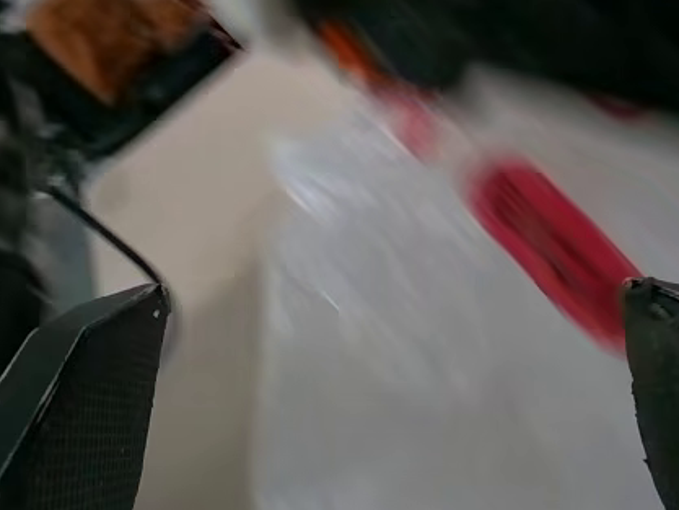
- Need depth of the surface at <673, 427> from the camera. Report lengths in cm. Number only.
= 8.4
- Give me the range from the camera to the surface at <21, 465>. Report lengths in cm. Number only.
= 5.8
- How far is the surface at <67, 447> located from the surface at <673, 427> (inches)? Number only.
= 2.9
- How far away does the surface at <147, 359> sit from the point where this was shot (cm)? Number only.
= 8.9
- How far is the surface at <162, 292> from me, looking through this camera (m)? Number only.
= 0.097
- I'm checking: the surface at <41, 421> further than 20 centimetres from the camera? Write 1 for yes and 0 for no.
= 0
